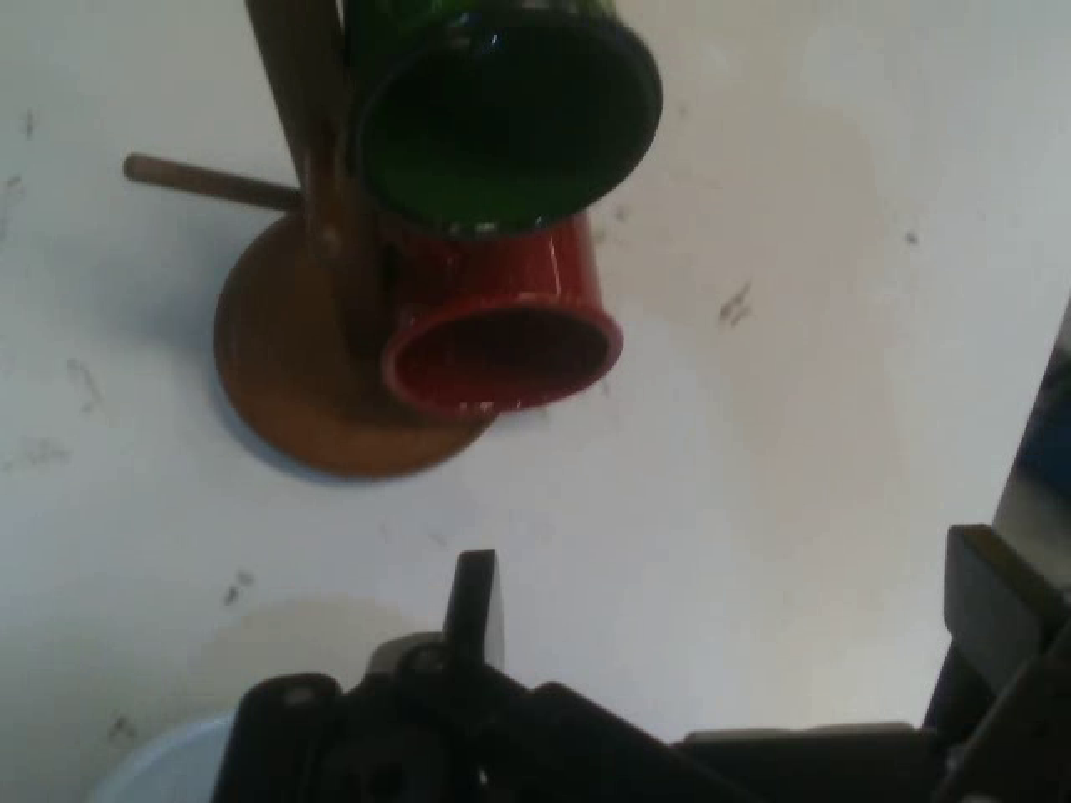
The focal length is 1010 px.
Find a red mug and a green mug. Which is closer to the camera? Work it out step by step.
Red mug: pixel (504, 327), depth ≈ 45.6 cm
Green mug: pixel (504, 112), depth ≈ 31.4 cm
Depths: 31.4 < 45.6
Closer: green mug
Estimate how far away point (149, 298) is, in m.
0.50
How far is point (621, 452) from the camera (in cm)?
49.1
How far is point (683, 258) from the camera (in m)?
0.53
